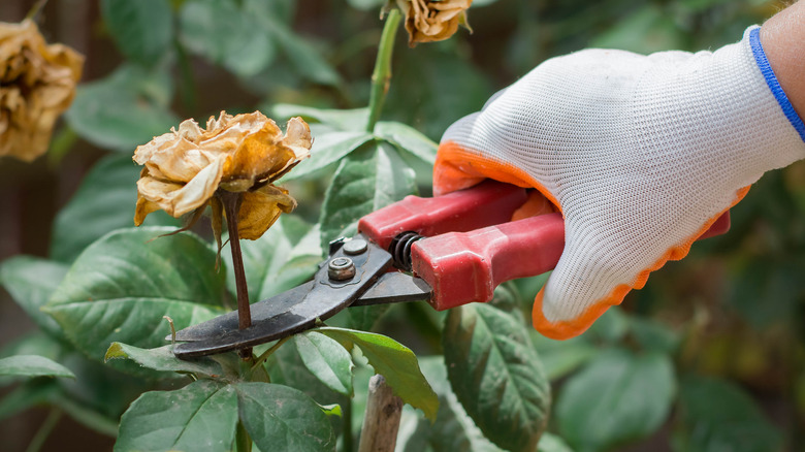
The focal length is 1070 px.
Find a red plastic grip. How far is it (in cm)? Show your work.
Location: (445, 212)
Opposite edges: (358, 230), (523, 197)
Apparent span = √((523 − 358)² + (230 − 197)²) = 168 px
True span ≈ 6.5 cm
Depth = focal length × true span / apparent span = 1070 × 6.5 / 168 = 41.4 cm
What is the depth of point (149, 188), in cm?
33.6
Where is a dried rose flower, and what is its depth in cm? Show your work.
Location: (222, 169)
Opposite edges: (137, 182), (309, 155)
Apparent span = √((309 − 137)² + (182 − 155)²) = 174 px
True span ≈ 5.5 cm
Depth = focal length × true span / apparent span = 1070 × 5.5 / 174 = 33.8 cm
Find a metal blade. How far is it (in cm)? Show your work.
Location: (286, 309)
Opposite edges: (176, 356), (391, 261)
Apparent span = √((391 − 176)² + (356 − 261)²) = 235 px
True span ≈ 8.1 cm
Depth = focal length × true span / apparent span = 1070 × 8.1 / 235 = 36.9 cm
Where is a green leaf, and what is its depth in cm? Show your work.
Location: (137, 291)
Opposite edges: (55, 318), (214, 264)
Apparent span = √((214 − 55)² + (318 − 264)²) = 168 px
True span ≈ 6.6 cm
Depth = focal length × true span / apparent span = 1070 × 6.6 / 168 = 42.0 cm
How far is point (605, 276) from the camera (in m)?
0.40
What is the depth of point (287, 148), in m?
0.34
